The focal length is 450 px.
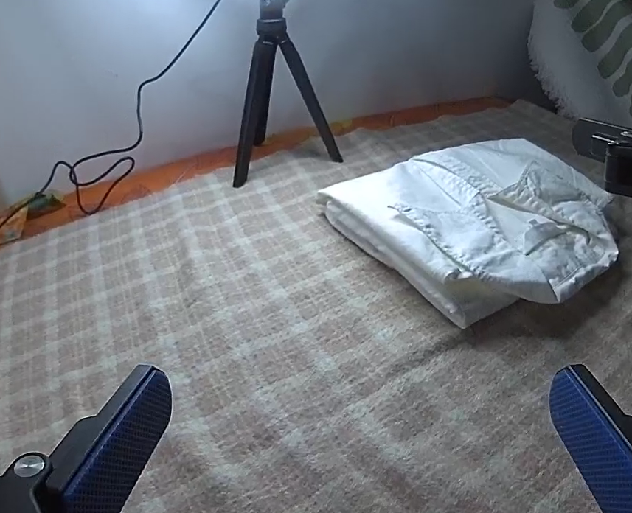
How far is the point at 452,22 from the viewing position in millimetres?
552

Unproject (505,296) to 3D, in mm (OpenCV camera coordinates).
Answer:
(124, 27, 278)

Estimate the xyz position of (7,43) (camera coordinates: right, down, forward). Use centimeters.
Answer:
(-31.8, -20.6, 34.0)

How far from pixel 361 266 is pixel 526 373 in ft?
0.475

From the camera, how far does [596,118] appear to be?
0.548 metres

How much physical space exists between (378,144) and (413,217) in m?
0.218

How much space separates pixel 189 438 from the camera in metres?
0.232

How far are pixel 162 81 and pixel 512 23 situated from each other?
1.703ft

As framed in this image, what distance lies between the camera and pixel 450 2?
1.746 feet

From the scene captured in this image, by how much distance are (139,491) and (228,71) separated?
16.55 inches

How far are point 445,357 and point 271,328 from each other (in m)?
0.113

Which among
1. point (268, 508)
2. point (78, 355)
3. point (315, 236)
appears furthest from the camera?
point (315, 236)

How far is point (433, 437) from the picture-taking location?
0.222 metres

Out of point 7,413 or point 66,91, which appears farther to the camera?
point 66,91

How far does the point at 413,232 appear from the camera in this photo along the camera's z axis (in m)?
0.299

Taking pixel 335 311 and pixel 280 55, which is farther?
pixel 280 55

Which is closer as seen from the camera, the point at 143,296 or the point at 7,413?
the point at 7,413

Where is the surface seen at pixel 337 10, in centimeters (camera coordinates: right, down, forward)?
(2.0, -29.4, 48.5)

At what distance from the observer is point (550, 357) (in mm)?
255

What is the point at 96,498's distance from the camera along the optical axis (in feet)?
0.224

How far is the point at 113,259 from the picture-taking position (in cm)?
35.7

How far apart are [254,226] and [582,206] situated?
10.94 inches

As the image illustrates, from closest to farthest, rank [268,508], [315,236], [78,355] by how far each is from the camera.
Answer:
[268,508]
[78,355]
[315,236]
